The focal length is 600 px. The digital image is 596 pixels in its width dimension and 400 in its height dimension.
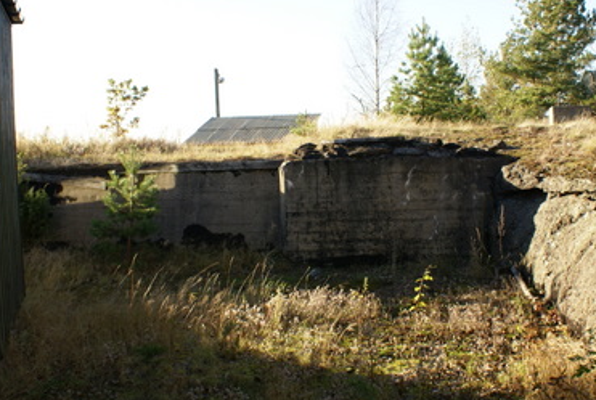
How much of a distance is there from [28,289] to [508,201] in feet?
22.0

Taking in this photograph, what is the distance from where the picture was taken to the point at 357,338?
19.1 ft

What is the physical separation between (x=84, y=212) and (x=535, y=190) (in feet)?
24.5

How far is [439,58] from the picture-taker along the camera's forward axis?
22.8 meters

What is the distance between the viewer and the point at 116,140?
1363 centimetres

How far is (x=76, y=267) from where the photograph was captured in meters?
8.80

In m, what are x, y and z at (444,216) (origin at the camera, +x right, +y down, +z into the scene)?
(2.30, 0.25, 9.38)

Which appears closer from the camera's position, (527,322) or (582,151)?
(527,322)

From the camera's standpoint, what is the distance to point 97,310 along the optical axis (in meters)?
6.28

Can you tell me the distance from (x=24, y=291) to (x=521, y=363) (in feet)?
17.8

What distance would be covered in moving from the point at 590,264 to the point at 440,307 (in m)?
1.67

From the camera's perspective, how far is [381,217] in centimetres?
951

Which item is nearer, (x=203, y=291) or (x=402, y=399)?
(x=402, y=399)

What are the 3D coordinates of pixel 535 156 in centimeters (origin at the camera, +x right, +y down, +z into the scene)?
(369, -67, 924)

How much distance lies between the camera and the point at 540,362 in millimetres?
4746

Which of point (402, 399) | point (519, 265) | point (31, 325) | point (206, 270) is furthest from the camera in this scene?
point (206, 270)

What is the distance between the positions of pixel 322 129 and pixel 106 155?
4.52 m

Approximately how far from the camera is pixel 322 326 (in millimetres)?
6155

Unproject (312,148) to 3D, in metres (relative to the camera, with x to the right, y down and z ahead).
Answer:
(0.25, -0.88, 10.37)

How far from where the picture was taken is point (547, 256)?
7057mm

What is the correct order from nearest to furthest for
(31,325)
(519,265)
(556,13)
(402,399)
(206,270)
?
(402,399) < (31,325) < (519,265) < (206,270) < (556,13)

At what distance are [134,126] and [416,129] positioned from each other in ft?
33.5

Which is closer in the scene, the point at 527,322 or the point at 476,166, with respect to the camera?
the point at 527,322
